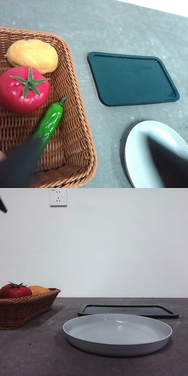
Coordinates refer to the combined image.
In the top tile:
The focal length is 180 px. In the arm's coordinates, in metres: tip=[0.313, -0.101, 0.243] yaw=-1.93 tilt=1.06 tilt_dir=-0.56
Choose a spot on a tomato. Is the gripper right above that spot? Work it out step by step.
Tomato: at (22, 90)
Going straight down, the gripper lands at: (55, 183)
Offset right in the picture ≈ -0.069 m
Offset up in the picture ≈ 0.118 m
Picture right, in the arm's axes = (cos(yaw), sin(yaw)) = (cos(-1.93), sin(-1.93)) = (-0.352, -0.936)
Picture up, in the arm's axes = (-sin(yaw), cos(yaw)) = (0.936, -0.352)
Move = offset right × picture right + offset up × picture up = -0.069 × (-0.352, -0.936) + 0.118 × (0.936, -0.352) = (0.135, 0.023) m
New position = tip + move = (0.313, -0.101) + (0.135, 0.023) = (0.448, -0.078) m
Length of the move = √(0.135² + 0.023²) = 0.137 m
Lined up (within 0.02 m)? 0.137 ≥ 0.02, so no
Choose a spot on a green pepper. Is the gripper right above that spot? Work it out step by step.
Green pepper: at (48, 123)
Going straight down, the gripper lands at: (55, 183)
Offset right in the picture ≈ -0.020 m
Offset up in the picture ≈ 0.094 m
Picture right, in the arm's axes = (cos(yaw), sin(yaw)) = (cos(-1.93), sin(-1.93)) = (-0.352, -0.936)
Picture up, in the arm's axes = (-sin(yaw), cos(yaw)) = (0.936, -0.352)
Move = offset right × picture right + offset up × picture up = -0.020 × (-0.352, -0.936) + 0.094 × (0.936, -0.352) = (0.095, -0.014) m
New position = tip + move = (0.313, -0.101) + (0.095, -0.014) = (0.408, -0.115) m
Length of the move = √(0.095² + (-0.014)²) = 0.096 m
Lined up (within 0.02 m)? 0.096 ≥ 0.02, so no
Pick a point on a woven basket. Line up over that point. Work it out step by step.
Woven basket: at (79, 117)
Going straight down, the gripper lands at: (55, 183)
Offset right in the picture ≈ 0.028 m
Offset up in the picture ≈ 0.105 m
Picture right, in the arm's axes = (cos(yaw), sin(yaw)) = (cos(-1.93), sin(-1.93)) = (-0.352, -0.936)
Picture up, in the arm's axes = (-sin(yaw), cos(yaw)) = (0.936, -0.352)
Move = offset right × picture right + offset up × picture up = 0.028 × (-0.352, -0.936) + 0.105 × (0.936, -0.352) = (0.088, -0.063) m
New position = tip + move = (0.313, -0.101) + (0.088, -0.063) = (0.401, -0.164) m
Length of the move = √(0.088² + (-0.063)²) = 0.108 m
Lined up before moving (within 0.02 m)? 0.108 ≥ 0.02, so no
